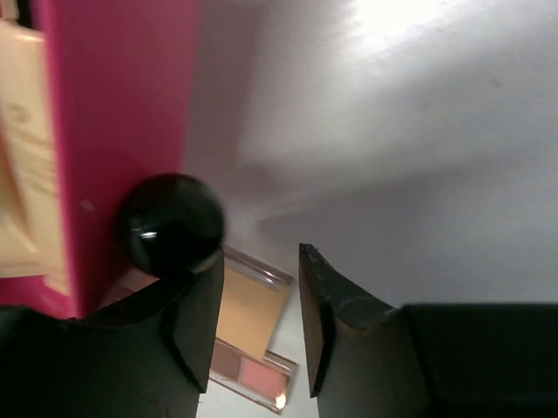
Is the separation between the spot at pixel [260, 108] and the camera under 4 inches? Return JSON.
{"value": false}

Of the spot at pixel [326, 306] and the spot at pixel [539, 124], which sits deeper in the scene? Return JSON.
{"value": "spot at pixel [539, 124]"}

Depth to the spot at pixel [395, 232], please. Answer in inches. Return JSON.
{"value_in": 6.3}

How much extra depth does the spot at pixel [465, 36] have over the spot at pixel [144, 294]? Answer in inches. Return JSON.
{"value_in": 1.3}

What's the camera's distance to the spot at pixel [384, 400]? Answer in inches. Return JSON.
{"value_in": 1.7}

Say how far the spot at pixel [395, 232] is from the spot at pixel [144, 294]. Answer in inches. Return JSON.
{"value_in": 4.6}

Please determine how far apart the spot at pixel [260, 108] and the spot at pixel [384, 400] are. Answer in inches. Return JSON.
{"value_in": 5.5}

